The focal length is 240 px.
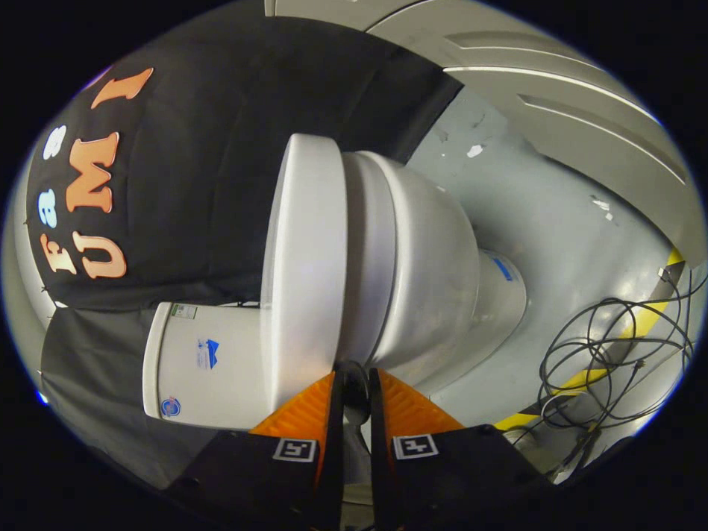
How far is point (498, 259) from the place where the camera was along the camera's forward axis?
18.47 inches

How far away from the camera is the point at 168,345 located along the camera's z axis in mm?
429

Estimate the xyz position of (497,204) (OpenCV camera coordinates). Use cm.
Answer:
(36.9, -18.4, 53.5)

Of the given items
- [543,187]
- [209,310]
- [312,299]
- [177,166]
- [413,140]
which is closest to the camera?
[312,299]

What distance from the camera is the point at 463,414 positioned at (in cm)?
51.3

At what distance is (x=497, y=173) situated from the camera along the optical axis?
1.736ft

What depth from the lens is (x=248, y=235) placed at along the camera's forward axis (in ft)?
3.42

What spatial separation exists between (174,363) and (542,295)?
838mm

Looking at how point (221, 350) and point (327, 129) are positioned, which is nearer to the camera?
point (221, 350)

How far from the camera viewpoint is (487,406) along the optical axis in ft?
1.50

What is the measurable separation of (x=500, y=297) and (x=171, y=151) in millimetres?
1110

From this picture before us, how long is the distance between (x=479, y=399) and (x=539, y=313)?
304mm

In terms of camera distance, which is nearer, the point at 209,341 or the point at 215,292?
the point at 209,341

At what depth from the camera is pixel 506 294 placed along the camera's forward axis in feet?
1.29

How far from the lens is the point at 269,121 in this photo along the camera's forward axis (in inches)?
27.04

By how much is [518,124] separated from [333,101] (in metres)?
0.67

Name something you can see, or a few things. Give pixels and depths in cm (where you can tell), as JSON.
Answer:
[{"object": "grey floor", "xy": [543, 221], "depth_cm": 41.6}, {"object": "tank", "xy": [207, 363], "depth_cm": 43.9}, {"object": "bowl", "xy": [424, 259]}]

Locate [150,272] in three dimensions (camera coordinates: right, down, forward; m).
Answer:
(-1.077, 0.026, 0.961)
